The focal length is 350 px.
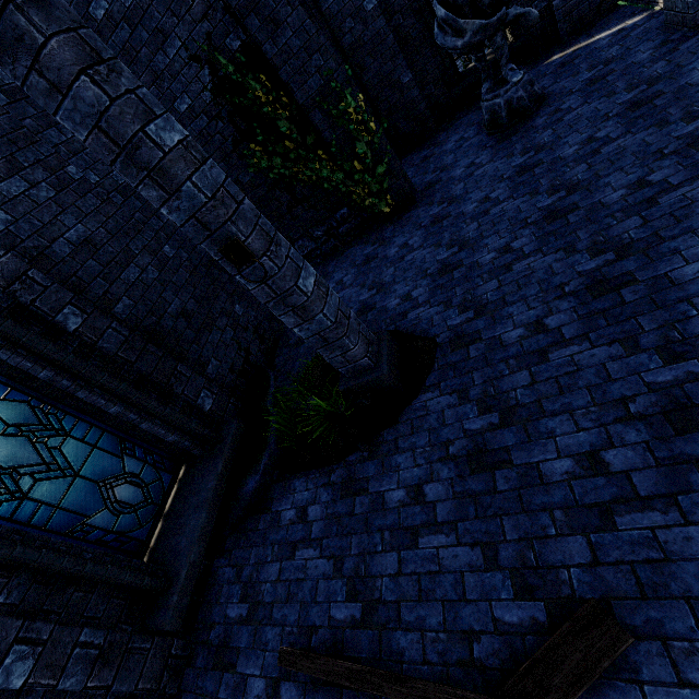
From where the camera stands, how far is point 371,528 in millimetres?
3457

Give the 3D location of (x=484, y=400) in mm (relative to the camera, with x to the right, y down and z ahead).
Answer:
(1367, 515, 3541)

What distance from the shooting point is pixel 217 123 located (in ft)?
21.7

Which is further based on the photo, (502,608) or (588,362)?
(588,362)

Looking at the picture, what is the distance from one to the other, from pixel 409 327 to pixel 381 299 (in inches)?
40.8

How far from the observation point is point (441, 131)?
868 centimetres

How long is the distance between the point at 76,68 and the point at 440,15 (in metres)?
6.07

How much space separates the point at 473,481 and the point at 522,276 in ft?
8.27

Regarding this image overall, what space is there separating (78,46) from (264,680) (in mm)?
5140

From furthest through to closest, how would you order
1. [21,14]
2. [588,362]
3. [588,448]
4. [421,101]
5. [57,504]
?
[421,101], [57,504], [588,362], [588,448], [21,14]

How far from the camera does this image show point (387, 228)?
287 inches

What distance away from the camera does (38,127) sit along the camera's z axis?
186 inches

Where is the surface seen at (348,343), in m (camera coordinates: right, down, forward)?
(-0.01, -0.07, 3.83)

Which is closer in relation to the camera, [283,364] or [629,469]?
[629,469]

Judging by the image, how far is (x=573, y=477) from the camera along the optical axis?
2682mm

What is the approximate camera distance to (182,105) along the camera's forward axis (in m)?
6.44

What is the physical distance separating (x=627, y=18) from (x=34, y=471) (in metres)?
11.5

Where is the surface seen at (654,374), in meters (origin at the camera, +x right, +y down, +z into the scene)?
(2.42, 0.19, 2.77)

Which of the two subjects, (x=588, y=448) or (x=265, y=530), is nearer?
(x=588, y=448)

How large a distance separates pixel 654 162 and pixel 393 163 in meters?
4.01

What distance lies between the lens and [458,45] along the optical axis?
19.6ft

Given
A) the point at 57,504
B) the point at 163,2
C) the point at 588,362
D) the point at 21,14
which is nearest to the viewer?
the point at 21,14

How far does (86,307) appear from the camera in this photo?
432 centimetres
